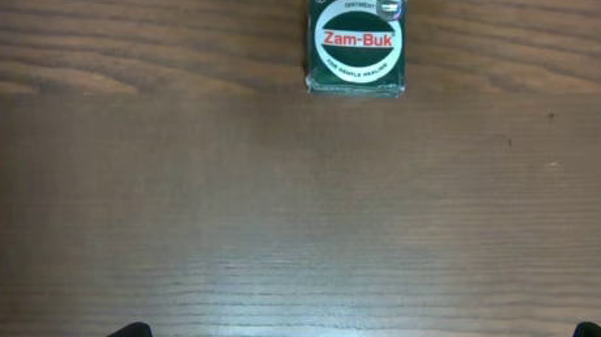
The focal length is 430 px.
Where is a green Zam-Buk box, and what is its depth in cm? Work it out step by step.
Location: (357, 18)
Endpoints: (308, 41), (402, 43)
Span in pixels = sqrt((402 - 308)^2 + (43 - 41)^2) = 94 px
Actual span ≈ 6.0 cm
Depth = focal length * actual span / span in pixels = 430 * 6.0 / 94 = 27.4 cm
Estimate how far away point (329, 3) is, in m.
0.27
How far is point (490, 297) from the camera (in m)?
0.31
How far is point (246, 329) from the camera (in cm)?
29.0
